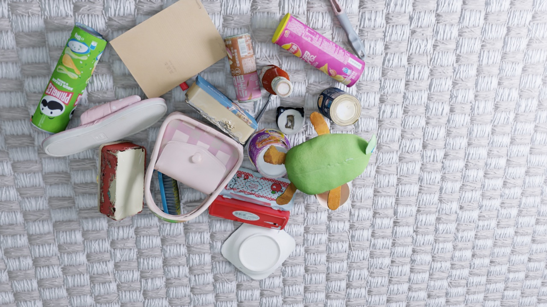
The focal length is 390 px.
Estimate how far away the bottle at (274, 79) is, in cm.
82.1
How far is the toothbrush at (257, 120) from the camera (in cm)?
93.9
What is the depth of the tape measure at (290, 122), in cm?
93.9
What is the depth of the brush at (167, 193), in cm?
93.6
